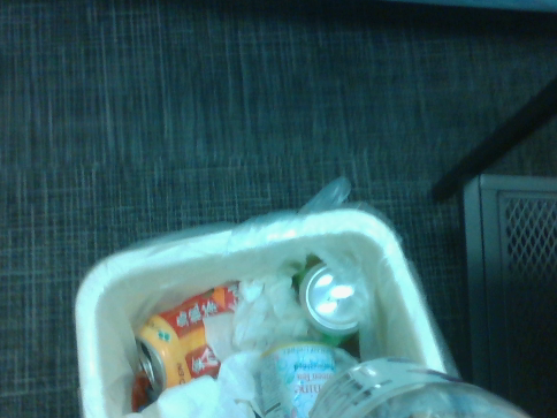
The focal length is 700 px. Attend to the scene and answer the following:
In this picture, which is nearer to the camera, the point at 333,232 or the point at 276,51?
the point at 333,232

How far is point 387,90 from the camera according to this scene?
73.9 cm

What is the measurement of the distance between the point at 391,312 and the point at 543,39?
16.53 inches

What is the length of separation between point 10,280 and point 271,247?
11.07 inches

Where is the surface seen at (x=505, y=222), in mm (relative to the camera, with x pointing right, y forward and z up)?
(228, 697, -14)

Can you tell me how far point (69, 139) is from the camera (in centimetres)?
69.9

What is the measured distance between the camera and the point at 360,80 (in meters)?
0.739

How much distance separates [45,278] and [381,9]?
444mm

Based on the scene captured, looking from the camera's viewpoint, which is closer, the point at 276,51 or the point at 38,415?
the point at 38,415

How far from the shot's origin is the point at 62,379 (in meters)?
0.648

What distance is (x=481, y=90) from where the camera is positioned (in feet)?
2.449

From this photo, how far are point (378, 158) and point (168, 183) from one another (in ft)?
0.707

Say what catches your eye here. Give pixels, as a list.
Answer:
- bin (89,348)

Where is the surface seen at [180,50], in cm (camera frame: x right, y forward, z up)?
(-10.1, 72.9, 16.4)

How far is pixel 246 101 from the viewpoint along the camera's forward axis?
28.45 inches

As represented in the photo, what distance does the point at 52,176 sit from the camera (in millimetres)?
690

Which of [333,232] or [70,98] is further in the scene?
[70,98]

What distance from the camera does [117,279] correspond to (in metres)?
0.501
